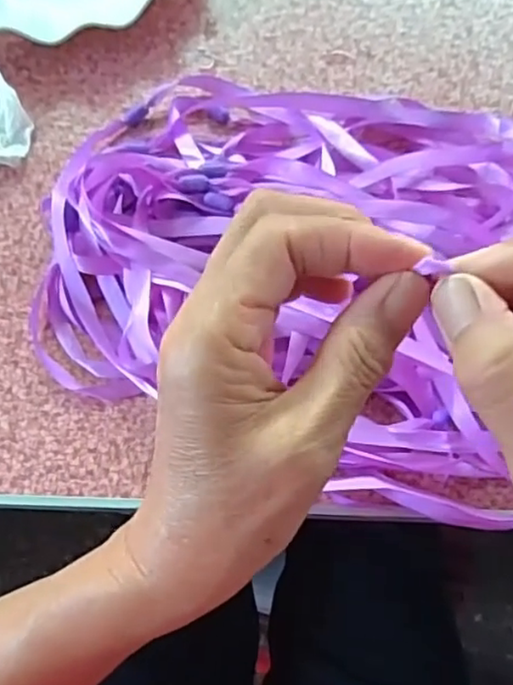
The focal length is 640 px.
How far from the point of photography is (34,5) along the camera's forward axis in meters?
0.43

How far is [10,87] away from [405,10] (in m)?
0.26

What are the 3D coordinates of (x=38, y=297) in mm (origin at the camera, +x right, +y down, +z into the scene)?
(-122, -23, 357)

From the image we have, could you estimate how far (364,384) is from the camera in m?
0.19

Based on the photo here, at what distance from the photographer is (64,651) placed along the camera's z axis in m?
0.21

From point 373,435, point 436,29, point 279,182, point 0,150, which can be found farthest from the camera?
point 436,29

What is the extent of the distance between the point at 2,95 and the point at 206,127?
0.412 feet

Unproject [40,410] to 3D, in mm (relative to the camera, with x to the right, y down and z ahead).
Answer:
(-117, 37, 337)

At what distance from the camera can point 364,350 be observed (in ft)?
0.64

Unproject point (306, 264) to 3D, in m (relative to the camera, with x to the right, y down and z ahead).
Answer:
(0.014, -0.022, 0.194)

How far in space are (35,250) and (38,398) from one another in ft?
0.30

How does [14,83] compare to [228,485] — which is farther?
[14,83]

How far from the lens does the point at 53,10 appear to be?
422 mm

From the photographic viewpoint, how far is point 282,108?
16.02 inches

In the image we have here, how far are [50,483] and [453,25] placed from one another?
1.244ft

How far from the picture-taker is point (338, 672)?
0.47m

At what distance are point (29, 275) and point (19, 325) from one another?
3.2cm

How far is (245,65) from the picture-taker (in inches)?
16.95

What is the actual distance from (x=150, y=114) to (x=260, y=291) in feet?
0.86

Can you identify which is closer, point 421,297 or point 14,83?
point 421,297

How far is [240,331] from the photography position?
18.7cm

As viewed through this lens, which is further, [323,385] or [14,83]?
[14,83]

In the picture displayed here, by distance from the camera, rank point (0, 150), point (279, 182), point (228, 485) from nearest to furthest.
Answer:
point (228, 485) < point (279, 182) < point (0, 150)
